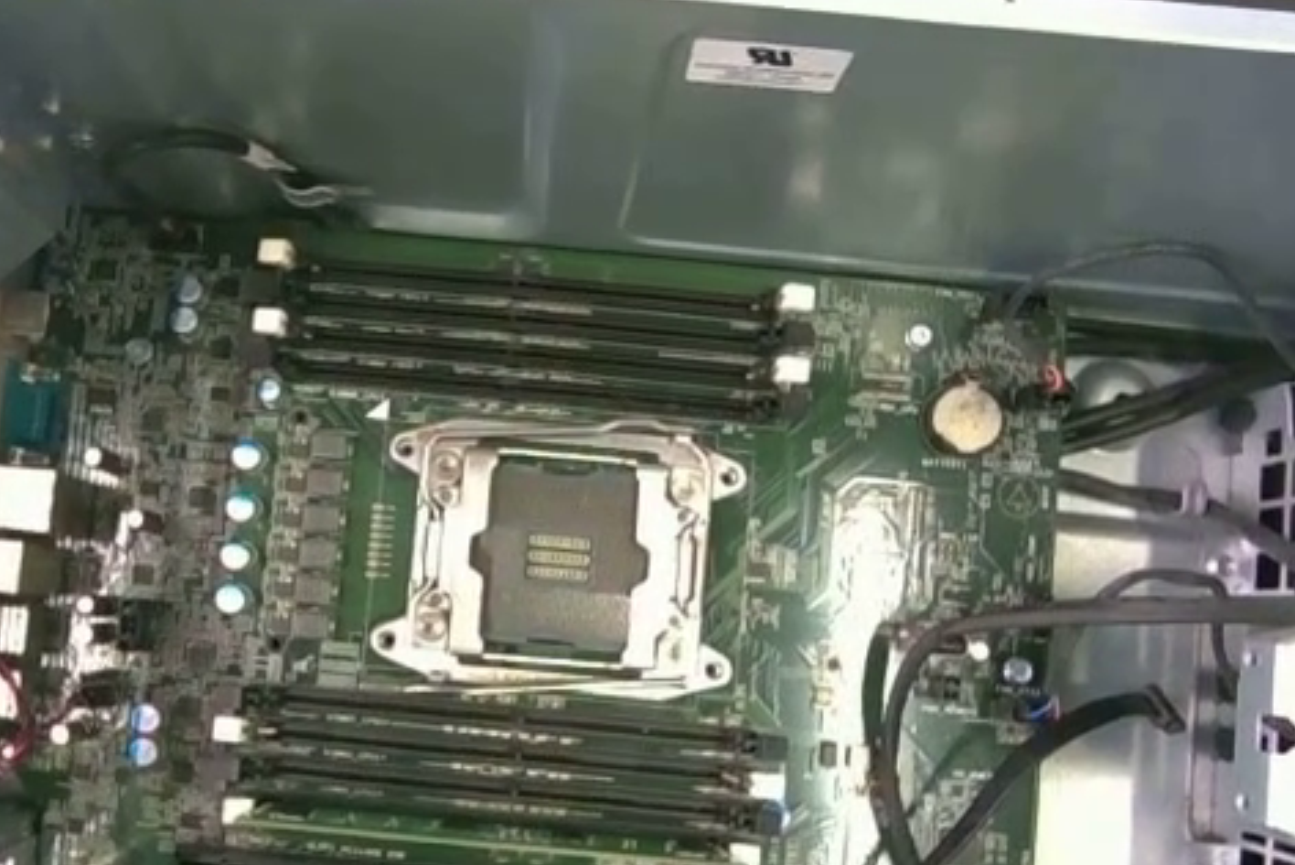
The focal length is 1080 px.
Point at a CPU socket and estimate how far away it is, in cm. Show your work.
Pixel: (555, 534)
Endpoints: (416, 545), (703, 566)
Apparent size = sqrt((703 - 416)^2 + (566 - 545)^2) = 288 px
Actual size: about 8.3 cm
Distance from the camera = focal length * actual size / apparent size = 1080 * 8.3 / 288 = 31.1 cm
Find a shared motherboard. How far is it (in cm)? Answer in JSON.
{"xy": [454, 583], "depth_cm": 31.1}
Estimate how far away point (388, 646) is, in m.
0.313
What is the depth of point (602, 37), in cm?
20.6
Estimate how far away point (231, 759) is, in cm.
30.5
